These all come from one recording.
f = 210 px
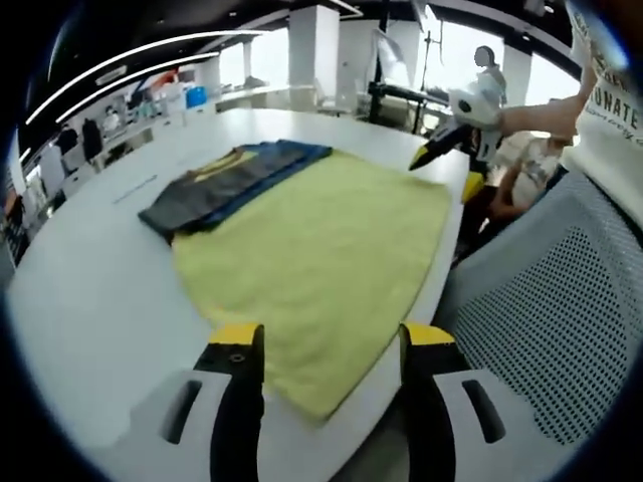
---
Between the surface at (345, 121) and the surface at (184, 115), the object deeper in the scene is the surface at (184, 115).
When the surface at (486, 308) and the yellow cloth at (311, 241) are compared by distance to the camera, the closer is the surface at (486, 308).
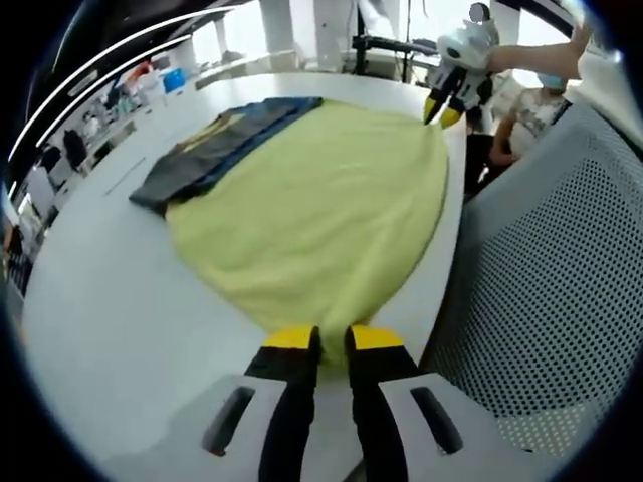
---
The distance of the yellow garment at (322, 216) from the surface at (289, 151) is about 12cm.
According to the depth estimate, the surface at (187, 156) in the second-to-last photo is 44cm from the camera.
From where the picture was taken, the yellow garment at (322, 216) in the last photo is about 18cm away.
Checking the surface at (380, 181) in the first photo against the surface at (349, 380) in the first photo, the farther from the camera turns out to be the surface at (380, 181) in the first photo.
